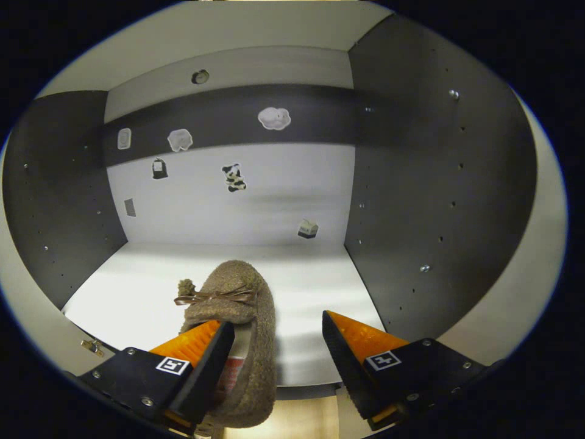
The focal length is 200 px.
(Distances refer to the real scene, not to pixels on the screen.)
The Euclidean distance from pixel 192,197 to pixel 223,283 measures 225 millimeters.
From the lens, pixel 354,166 is about 325 millimeters away.
In this image, the depth of pixel 400,226 is roughly 188 millimeters.
